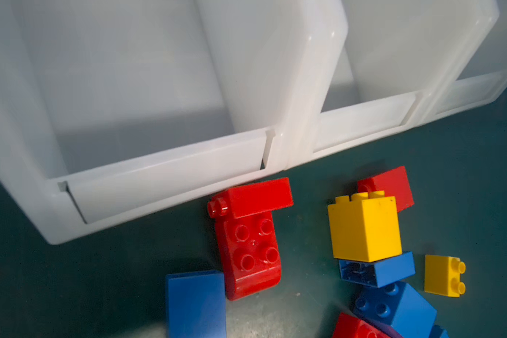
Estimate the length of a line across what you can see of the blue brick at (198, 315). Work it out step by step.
True size ~ 3.2 cm
Edges: (166, 317), (225, 314)
Size in the image = sqrt((225 - 166)**2 + (317 - 314)**2) = 59 px
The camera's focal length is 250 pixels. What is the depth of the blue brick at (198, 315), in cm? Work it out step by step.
Distance from the camera = focal length * true size / size in the image = 250 * 3.2 / 59 = 13.6 cm
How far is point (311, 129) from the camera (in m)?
0.12
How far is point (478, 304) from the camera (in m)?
0.25
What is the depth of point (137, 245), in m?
0.14
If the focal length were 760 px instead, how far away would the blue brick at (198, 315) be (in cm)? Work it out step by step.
Distance from the camera = focal length * true size / size in the image = 760 * 3.2 / 59 = 41.2 cm
